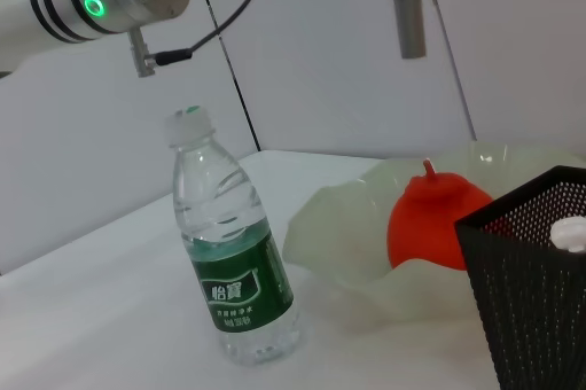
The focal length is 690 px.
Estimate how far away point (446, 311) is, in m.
0.45
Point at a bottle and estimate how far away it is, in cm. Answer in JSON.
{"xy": [220, 212], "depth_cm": 45.3}
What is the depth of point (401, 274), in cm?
41.3
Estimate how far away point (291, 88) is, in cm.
91.6
